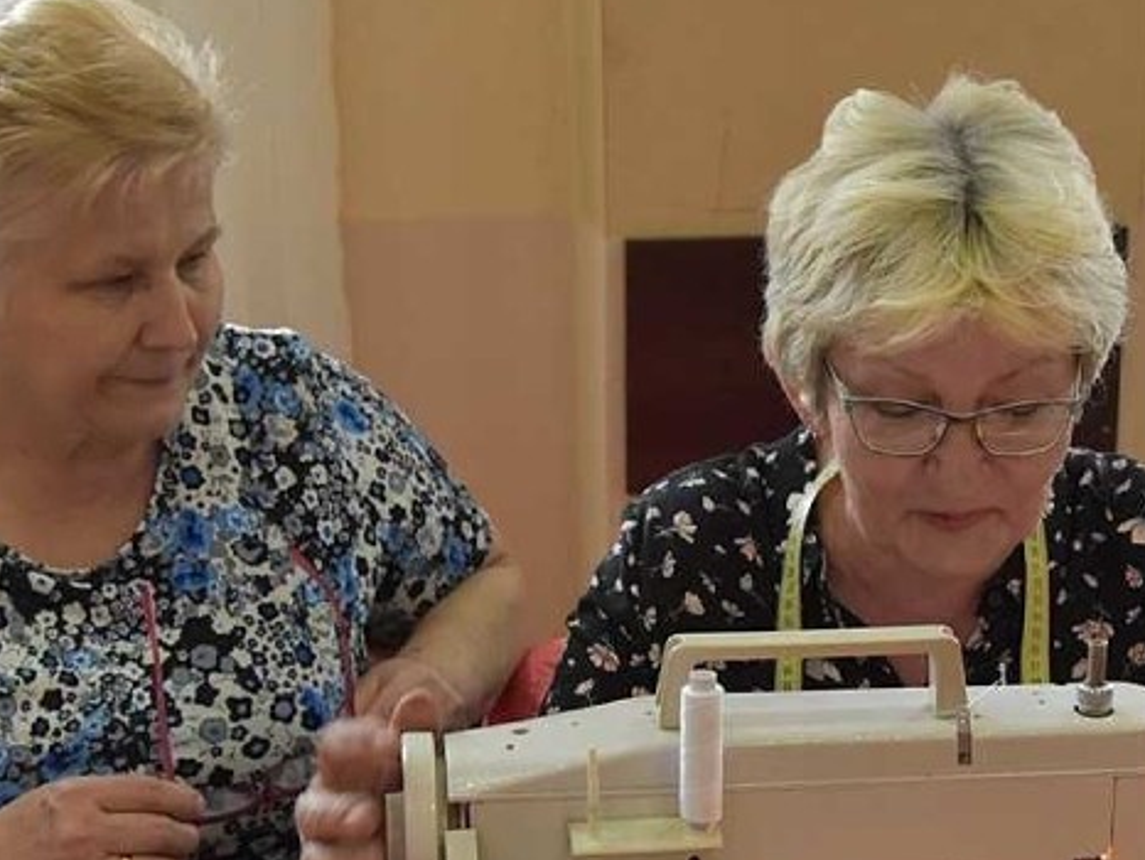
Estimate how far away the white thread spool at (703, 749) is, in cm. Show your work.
Edge pixels: (701, 668), (700, 830)
Real span ≈ 8.8 cm
Span in the image = √((701 - 700)² + (830 - 668)²) = 162 px
Focal length ≈ 2030 px
Depth = focal length × real span / span in the image = 2030 × 8.8 / 162 = 110.3 cm
